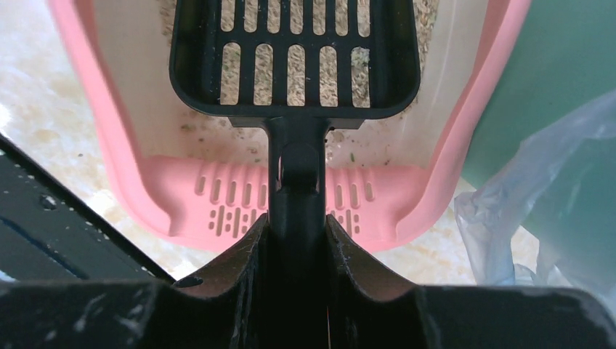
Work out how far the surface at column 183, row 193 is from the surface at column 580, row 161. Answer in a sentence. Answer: In the real scene, the surface at column 183, row 193 and the surface at column 580, row 161 are separated by 235 millimetres, point to point.
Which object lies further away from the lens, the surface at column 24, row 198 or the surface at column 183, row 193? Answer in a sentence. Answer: As for the surface at column 24, row 198 and the surface at column 183, row 193, the farther away is the surface at column 24, row 198.
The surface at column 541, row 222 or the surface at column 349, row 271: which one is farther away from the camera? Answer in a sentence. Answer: In terms of distance to the camera, between the surface at column 541, row 222 and the surface at column 349, row 271 the larger belongs to the surface at column 541, row 222.
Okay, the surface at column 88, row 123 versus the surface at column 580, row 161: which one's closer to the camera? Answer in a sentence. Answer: Comparing how far the surface at column 88, row 123 and the surface at column 580, row 161 are from the camera, the nearer is the surface at column 580, row 161.
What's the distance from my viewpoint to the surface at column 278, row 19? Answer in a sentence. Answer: Along the camera's viewing axis, the surface at column 278, row 19 is 143 millimetres out.
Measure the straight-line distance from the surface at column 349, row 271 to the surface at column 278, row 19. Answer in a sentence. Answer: The surface at column 278, row 19 lies at a distance from the surface at column 349, row 271 of about 117 millimetres.
